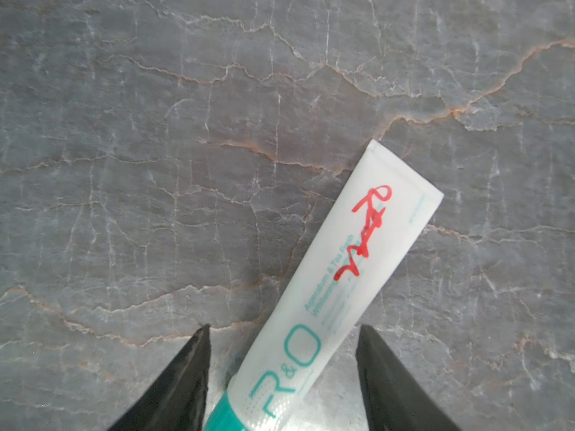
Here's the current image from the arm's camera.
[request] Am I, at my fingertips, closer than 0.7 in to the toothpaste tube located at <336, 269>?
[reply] Nope.
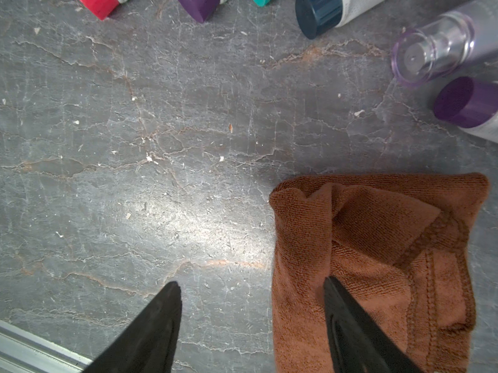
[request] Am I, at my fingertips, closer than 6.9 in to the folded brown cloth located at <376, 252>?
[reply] Yep.
